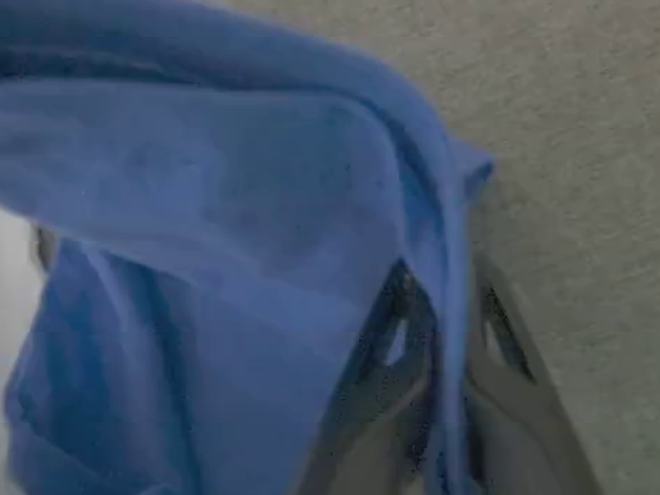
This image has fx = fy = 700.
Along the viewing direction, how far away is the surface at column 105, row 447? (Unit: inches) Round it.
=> approx. 7 inches
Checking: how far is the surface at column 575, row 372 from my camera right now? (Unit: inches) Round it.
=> approx. 6 inches
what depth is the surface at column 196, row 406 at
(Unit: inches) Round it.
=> approx. 7 inches
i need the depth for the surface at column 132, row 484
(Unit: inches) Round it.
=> approx. 7 inches
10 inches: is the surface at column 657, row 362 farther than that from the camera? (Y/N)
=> N
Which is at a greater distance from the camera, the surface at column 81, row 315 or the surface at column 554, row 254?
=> the surface at column 81, row 315
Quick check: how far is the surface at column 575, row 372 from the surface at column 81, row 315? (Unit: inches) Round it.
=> approx. 5 inches
